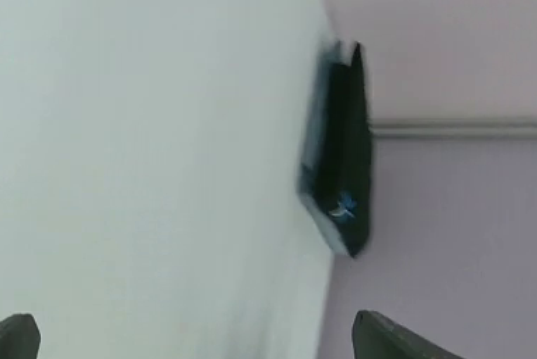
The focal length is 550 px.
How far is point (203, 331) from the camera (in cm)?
48.7
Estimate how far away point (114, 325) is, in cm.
36.0
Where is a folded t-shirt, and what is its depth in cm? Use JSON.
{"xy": [343, 155], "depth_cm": 70.8}
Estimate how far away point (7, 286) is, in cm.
27.2
